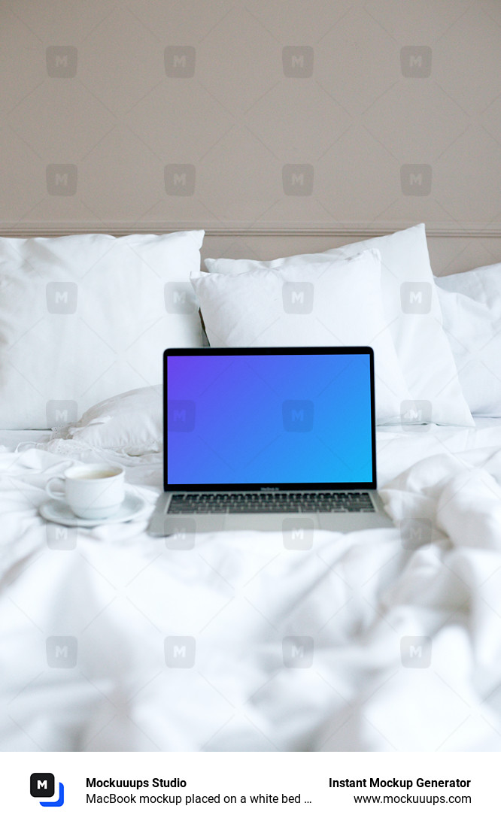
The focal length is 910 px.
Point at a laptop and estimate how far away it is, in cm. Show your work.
Location: (268, 440)
Endpoints: (164, 446), (374, 435)
Span in pixels = sqrt((374 - 164)^2 + (446 - 435)^2) = 210 px
Real span ≈ 30.6 cm
Distance from the camera = focal length * real span / span in pixels = 910 * 30.6 / 210 = 132.6 cm
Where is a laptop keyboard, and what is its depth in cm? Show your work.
Location: (270, 501)
Endpoints: (169, 503), (371, 501)
Span in pixels = sqrt((371 - 169)^2 + (503 - 501)^2) = 202 px
Real span ≈ 27.8 cm
Distance from the camera = focal length * real span / span in pixels = 910 * 27.8 / 202 = 125.2 cm
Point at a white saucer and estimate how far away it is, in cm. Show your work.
Location: (71, 519)
Endpoints: (41, 515), (142, 509)
Span in pixels = sqrt((142 - 41)^2 + (515 - 509)^2) = 101 px
Real span ≈ 13.0 cm
Distance from the camera = focal length * real span / span in pixels = 910 * 13.0 / 101 = 117.1 cm
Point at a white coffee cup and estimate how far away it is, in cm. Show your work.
Location: (91, 489)
Endpoints: (46, 488), (124, 491)
Span in pixels = sqrt((124 - 46)^2 + (491 - 488)^2) = 78 px
Real span ≈ 9.9 cm
Distance from the camera = focal length * real span / span in pixels = 910 * 9.9 / 78 = 115.5 cm
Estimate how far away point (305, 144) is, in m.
2.332
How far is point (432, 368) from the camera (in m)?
1.909
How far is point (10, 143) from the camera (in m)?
2.323
